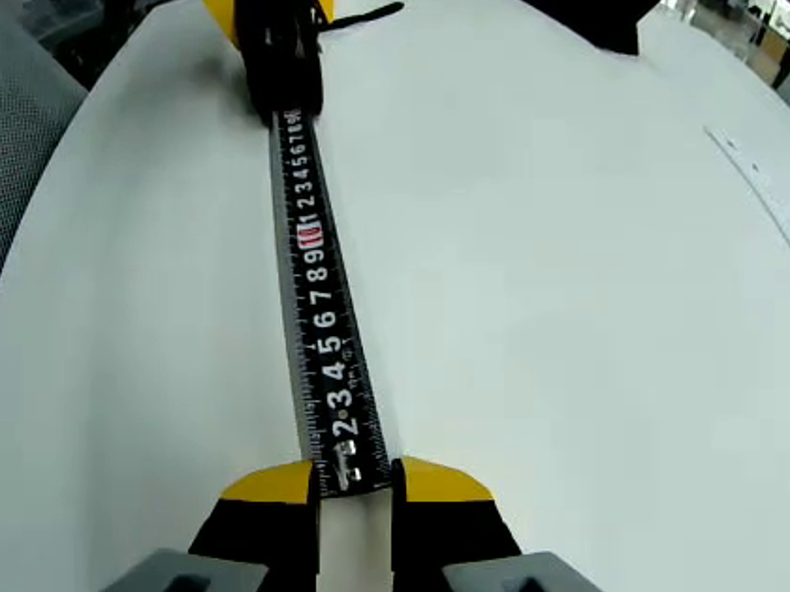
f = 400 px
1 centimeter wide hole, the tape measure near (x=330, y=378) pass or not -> No.
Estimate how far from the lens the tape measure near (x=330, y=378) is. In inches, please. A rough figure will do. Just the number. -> 5
